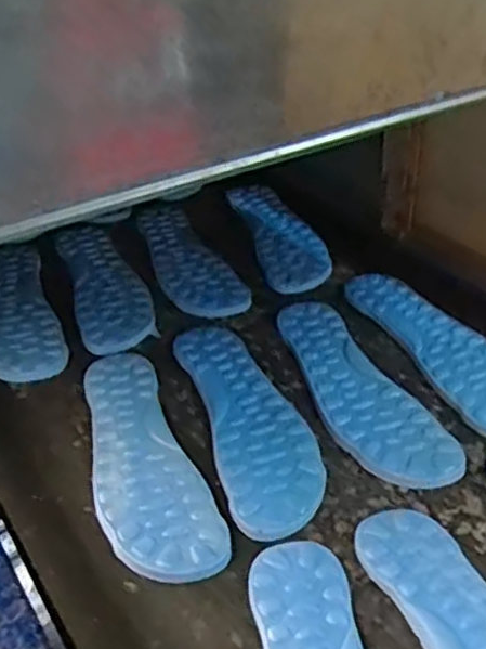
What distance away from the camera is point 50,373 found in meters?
0.680

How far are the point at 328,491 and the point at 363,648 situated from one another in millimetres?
129

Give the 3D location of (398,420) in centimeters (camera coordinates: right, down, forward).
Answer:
(12.8, 7.9, 60.0)

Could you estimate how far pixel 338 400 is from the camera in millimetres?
630

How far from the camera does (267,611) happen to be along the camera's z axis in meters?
0.462

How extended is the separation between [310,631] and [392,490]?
142mm

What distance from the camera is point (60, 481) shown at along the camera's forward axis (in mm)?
569

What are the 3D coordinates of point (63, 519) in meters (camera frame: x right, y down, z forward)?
(-0.132, 0.144, 0.537)

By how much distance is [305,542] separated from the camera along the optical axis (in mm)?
505

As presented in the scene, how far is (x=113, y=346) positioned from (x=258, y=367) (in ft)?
0.473

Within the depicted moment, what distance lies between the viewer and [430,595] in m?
0.468

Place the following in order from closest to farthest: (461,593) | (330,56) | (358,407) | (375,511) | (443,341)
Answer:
(330,56) → (461,593) → (375,511) → (358,407) → (443,341)

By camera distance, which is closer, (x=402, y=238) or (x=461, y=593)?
(x=461, y=593)

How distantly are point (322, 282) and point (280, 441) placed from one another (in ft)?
0.837

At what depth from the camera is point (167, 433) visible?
60.1 centimetres

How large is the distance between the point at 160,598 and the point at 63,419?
0.660 feet

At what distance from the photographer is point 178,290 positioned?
78.2 centimetres

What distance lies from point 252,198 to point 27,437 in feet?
1.468

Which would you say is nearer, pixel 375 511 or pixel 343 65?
pixel 343 65

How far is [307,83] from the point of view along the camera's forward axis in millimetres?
337

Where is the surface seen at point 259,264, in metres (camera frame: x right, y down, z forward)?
(0.018, -0.066, 0.814)

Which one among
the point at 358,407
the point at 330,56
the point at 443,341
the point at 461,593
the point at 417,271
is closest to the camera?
the point at 330,56

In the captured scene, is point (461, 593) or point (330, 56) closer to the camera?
point (330, 56)
